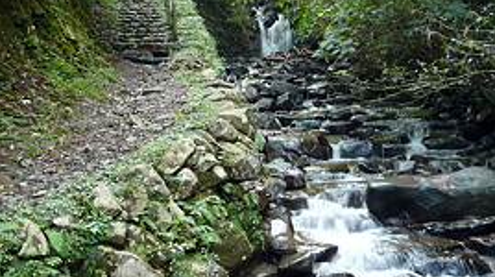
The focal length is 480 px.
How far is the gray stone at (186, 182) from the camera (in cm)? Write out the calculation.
Edge pixels: (185, 167), (185, 199)
Physical size ≈ 35.1 cm
Size in pixels = 199 - 167 = 32 px
Depth = focal length * physical size / size in pixels = 480 * 35.1 / 32 = 526.5 cm
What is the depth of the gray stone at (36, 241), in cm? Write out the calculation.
Edge pixels: (30, 220), (30, 257)
Physical size ≈ 28.6 cm
Size in pixels = 257 - 220 = 37 px
Depth = focal length * physical size / size in pixels = 480 * 28.6 / 37 = 371.0 cm
